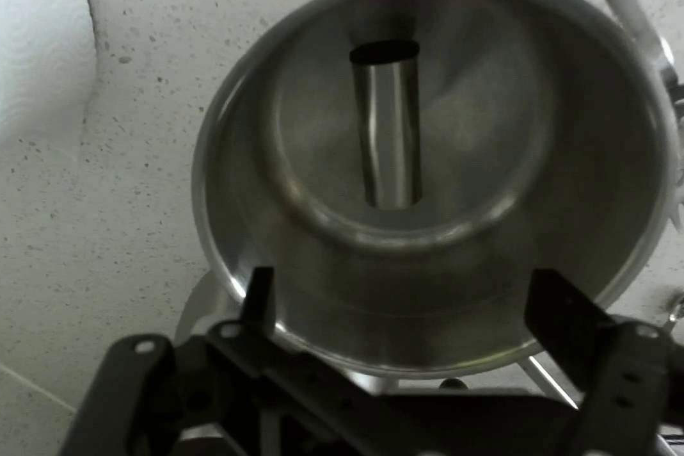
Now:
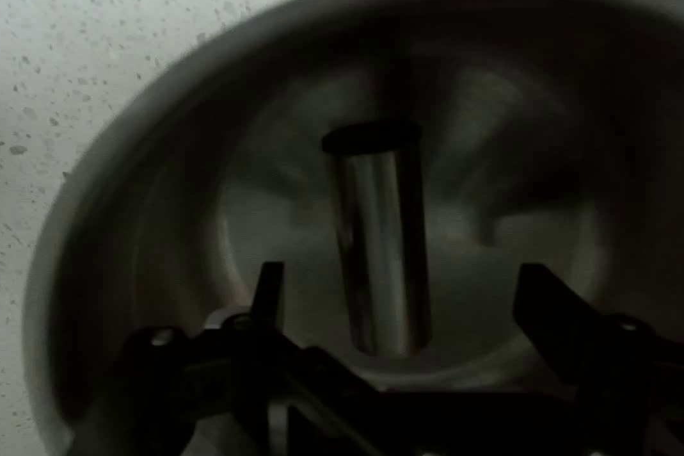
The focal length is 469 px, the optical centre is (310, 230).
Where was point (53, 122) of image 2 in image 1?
[151, 38]
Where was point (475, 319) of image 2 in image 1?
[454, 190]
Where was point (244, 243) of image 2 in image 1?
[289, 132]
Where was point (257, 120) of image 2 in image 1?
[303, 38]
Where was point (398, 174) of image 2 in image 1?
[402, 79]
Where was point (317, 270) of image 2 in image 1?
[342, 153]
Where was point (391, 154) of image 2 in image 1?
[397, 65]
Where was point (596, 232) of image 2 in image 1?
[543, 124]
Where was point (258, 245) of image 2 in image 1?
[300, 133]
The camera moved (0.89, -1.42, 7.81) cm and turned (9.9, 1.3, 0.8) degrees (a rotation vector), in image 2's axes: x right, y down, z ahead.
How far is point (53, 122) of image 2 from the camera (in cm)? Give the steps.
In image 1: (151, 38)
Lens distortion: small
Without the rotation = (151, 38) rotated by (-9.9, -1.3, -0.8) degrees = (146, 128)
Parallax in x = 146 − 53 = 93 px
Pixels from centre = 146 − 310 = -164 px
Depth = (focal length × move right − pixels from centre × move ahead) ÷ parallax = (469 × 0.89 − (-164) × 7.81) ÷ 93 = (417.41 − (-1280.84)) ÷ 93 = 1698.25 ÷ 93 = 18.3 cm
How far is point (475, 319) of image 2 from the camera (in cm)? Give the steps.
In image 1: (454, 190)
Lens distortion: small
Without the rotation = (454, 190) rotated by (-9.9, -1.3, -0.8) degrees = (442, 269)
Parallax in y = 269 − 319 = -50 px
Pixels from centre = 269 − 230 = 39 px
Depth = (focal length × move down − pixels from centre × move ahead) ÷ parallax = (469 × (-1.42) − 39 × 7.81) ÷ (-50) = (-665.98 − 304.59) ÷ (-50) = -970.57 ÷ (-50) = 19.4 cm
